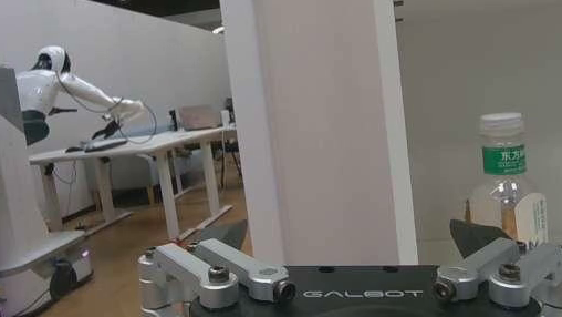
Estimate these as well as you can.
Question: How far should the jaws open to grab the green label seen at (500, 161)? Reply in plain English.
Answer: The green label seen at (500, 161) has a width of 26 millimetres.

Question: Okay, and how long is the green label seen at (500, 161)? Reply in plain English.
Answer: The longest visible dimension of the green label seen at (500, 161) is 38 millimetres.

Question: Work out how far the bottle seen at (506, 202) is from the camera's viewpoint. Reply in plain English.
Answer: The bottle seen at (506, 202) appears at a camera distance of 413 millimetres.

